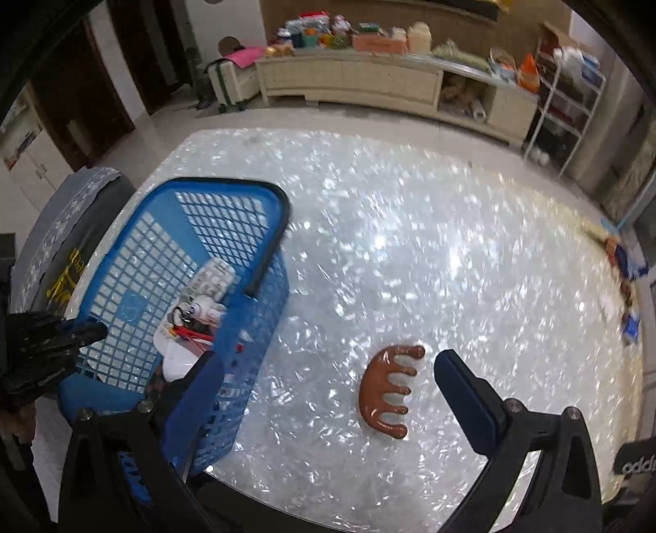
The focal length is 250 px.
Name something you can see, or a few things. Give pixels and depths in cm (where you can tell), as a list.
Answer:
- wire shelf (570, 90)
- long cream cabinet (369, 82): 112.6 cm
- brown wooden comb (388, 390): 22.9 cm

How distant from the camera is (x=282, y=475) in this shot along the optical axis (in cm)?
19.9

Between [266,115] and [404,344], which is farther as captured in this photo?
[266,115]

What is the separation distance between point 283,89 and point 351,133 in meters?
0.658

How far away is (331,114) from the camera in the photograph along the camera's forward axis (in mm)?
1301

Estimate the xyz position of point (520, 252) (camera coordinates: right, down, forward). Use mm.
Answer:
(286, -43, 297)

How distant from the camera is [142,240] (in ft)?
0.724

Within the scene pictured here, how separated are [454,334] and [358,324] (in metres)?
0.111

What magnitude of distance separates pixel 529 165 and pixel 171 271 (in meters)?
1.745

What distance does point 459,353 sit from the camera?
0.807 feet

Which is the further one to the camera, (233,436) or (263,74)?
(263,74)

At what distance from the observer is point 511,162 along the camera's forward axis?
3.445 ft

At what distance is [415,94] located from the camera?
3.615 feet

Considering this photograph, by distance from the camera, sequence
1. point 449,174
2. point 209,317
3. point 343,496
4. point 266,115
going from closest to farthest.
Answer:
1. point 343,496
2. point 209,317
3. point 449,174
4. point 266,115

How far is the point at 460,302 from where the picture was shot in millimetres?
273

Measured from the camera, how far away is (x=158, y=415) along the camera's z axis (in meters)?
0.056

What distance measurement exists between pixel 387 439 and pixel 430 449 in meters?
0.049

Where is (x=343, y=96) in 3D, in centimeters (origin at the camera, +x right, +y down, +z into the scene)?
(8.7, -115.1, 126.2)
